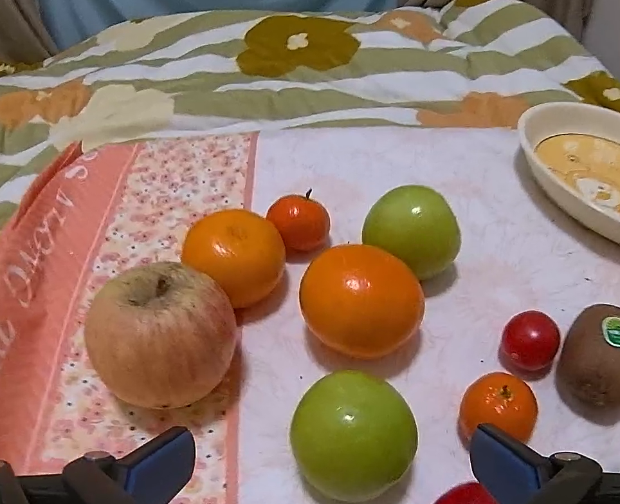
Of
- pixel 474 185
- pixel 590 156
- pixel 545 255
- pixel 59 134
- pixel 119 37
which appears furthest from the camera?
pixel 119 37

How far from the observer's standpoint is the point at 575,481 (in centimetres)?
7.9

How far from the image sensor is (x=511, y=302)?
0.878 feet

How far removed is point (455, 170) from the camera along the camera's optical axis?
0.366 m

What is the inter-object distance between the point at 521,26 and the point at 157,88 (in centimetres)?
86.3

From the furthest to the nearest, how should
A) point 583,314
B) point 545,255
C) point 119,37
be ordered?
point 119,37 > point 545,255 > point 583,314

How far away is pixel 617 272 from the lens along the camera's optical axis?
0.282m

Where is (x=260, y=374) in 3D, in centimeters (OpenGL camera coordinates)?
(-2.6, -6.2, -24.1)

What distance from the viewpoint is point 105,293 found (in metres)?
0.205

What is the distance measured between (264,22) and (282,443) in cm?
104.1

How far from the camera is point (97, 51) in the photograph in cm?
113.9

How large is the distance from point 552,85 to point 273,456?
91.3 centimetres

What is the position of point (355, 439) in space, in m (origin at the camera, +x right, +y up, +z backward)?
(0.017, -0.069, -0.168)

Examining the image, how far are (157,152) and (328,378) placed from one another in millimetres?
297

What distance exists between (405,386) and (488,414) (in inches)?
2.02

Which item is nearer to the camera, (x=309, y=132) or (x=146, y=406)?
(x=146, y=406)

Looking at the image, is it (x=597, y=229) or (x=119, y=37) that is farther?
(x=119, y=37)

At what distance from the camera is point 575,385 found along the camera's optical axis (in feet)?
0.667

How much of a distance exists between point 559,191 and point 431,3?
3.864 feet

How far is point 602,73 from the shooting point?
36.59 inches

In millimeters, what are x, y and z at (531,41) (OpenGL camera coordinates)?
(527, 537, -1013)

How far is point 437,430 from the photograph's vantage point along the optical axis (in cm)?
21.2

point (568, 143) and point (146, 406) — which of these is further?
point (568, 143)
